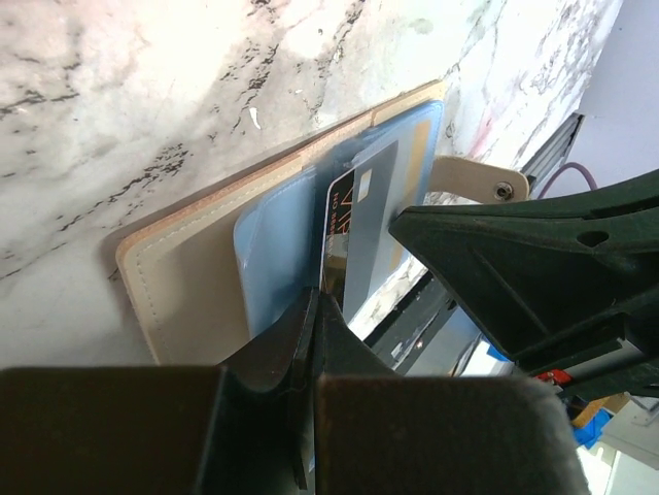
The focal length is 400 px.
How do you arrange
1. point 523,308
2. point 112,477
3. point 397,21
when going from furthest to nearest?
point 523,308, point 397,21, point 112,477

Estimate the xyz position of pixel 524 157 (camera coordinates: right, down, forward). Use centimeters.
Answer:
(20.9, -10.3, 43.6)

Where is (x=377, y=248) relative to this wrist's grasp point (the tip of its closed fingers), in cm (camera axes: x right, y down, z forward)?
(2.7, -2.1, 3.7)

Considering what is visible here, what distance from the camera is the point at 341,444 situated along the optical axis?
31mm

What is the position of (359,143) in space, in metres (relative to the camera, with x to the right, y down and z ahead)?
(0.010, -0.038, 0.141)

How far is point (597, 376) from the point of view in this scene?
5.96 inches

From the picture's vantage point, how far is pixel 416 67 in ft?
0.54

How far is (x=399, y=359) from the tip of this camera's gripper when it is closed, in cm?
24.0

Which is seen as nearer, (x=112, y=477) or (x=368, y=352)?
(x=112, y=477)

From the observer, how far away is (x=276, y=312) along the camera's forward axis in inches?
5.41

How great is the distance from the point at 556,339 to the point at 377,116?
113 mm

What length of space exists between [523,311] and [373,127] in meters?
0.10

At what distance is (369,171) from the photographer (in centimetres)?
14.5

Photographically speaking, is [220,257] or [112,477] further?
[220,257]

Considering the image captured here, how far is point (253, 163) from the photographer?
11.4 centimetres

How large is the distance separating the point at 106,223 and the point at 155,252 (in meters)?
0.01

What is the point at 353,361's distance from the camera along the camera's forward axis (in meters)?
0.08

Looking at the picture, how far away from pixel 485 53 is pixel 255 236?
178mm

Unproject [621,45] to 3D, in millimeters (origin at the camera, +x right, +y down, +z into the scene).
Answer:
(399, -284, 550)

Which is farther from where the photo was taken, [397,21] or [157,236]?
[397,21]

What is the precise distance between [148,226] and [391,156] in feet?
0.32

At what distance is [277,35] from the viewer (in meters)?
0.10

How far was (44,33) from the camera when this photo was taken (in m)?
0.06

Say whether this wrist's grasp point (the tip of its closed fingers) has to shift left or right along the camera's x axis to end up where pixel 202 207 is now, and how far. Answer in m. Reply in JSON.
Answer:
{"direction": "left", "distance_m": 0.026}

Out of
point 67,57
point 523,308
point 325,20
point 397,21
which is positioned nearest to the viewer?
point 67,57

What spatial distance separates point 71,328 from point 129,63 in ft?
0.19

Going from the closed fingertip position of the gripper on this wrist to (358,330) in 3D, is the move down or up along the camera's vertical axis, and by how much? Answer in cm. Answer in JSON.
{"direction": "down", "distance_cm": 2.9}
